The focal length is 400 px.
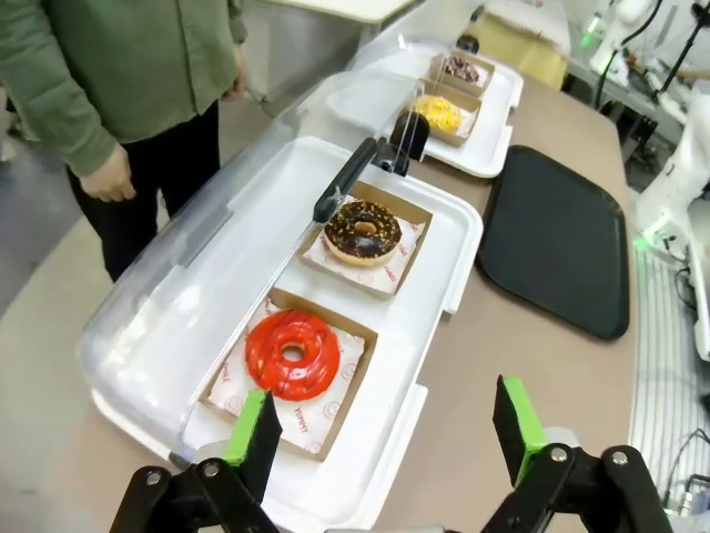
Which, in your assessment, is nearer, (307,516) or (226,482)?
(226,482)

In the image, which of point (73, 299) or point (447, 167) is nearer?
point (447, 167)

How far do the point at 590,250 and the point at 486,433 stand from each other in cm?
36.3

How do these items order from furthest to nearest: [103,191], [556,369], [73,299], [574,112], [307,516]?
[73,299], [574,112], [103,191], [556,369], [307,516]

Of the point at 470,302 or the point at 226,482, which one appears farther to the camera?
the point at 470,302

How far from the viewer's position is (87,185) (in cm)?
55.8

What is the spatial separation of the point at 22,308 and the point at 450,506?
158.8 centimetres

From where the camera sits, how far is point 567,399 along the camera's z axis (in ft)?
1.399

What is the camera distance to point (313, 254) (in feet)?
1.570

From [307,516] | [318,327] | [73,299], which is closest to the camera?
[307,516]

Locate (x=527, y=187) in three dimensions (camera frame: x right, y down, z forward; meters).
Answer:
(0.290, -0.143, 0.625)

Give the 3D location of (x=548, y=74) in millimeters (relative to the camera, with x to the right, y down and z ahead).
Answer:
(719, -733, 1250)

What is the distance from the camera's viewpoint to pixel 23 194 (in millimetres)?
1424

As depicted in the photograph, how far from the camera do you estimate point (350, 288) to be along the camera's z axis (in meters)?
0.463

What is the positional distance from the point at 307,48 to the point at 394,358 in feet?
7.314

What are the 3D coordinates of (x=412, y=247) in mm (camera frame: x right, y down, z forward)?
(72, -32, 503)

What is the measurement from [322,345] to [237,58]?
62.3 centimetres

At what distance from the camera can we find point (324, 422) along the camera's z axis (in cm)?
37.6

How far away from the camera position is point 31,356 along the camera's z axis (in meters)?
1.073

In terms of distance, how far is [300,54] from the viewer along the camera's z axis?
2084 mm

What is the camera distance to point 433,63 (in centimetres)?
49.5

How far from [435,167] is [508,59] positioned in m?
0.973

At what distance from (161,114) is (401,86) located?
1.396 feet
